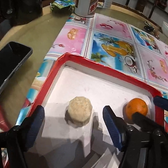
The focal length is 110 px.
### how wide the pale peeled fruit near <78, 112> is?
[A] 0.5 in
[B] 2.2 in
[C] 1.1 in
[D] 0.2 in
C

### Tell me the distance from the viewpoint to the pale peeled fruit near <78, 112>.
[A] 18.1 in
[B] 8.9 in
[C] 4.4 in
[D] 2.2 in
C

### From the pale peeled fruit near <78, 112>, how far is the fruit-print cloth near <114, 47>?
[A] 19.3 in
[B] 7.9 in
[C] 12.4 in
B

